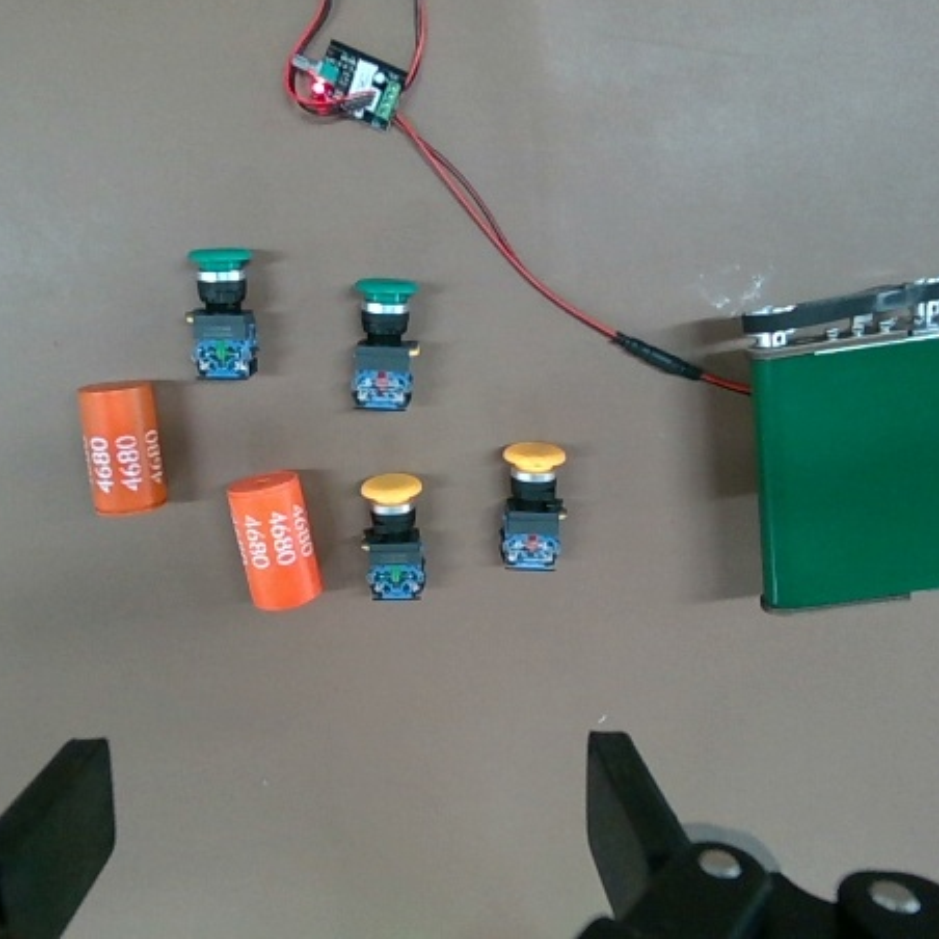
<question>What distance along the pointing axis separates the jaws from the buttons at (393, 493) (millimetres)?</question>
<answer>343 mm.</answer>
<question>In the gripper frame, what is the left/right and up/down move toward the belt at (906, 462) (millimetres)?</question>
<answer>Right 290 mm and up 30 mm.</answer>
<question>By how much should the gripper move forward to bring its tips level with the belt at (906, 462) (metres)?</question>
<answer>0.287 m.</answer>
